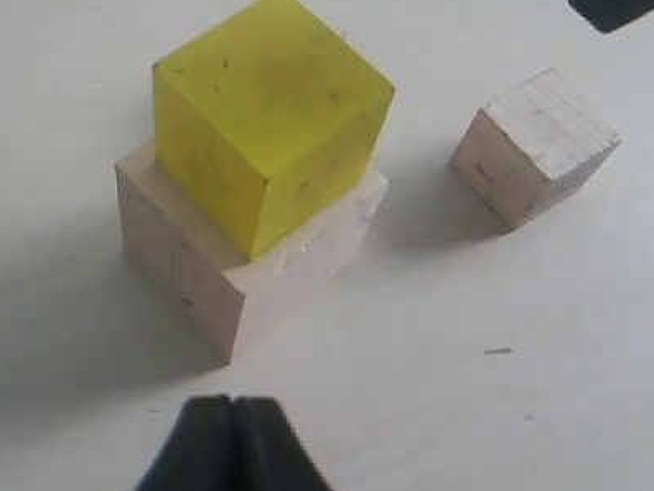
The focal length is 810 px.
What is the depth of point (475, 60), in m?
0.464
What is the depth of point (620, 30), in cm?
48.2
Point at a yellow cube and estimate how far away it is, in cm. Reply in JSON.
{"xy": [269, 106], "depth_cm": 26.4}
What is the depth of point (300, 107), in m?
0.264
